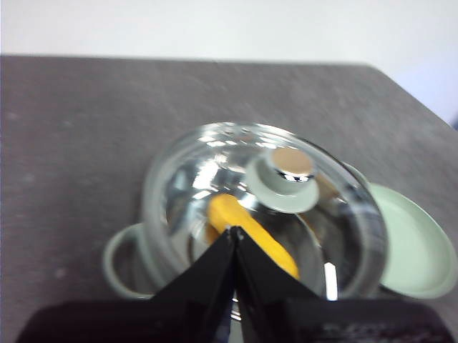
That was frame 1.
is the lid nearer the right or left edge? right
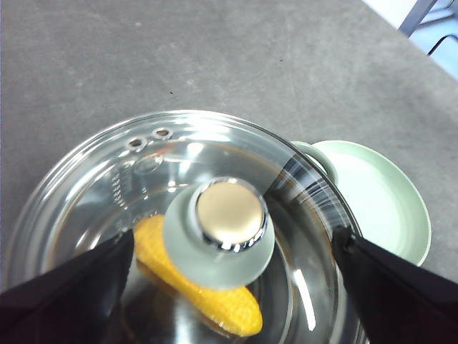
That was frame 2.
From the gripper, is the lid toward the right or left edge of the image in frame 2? left
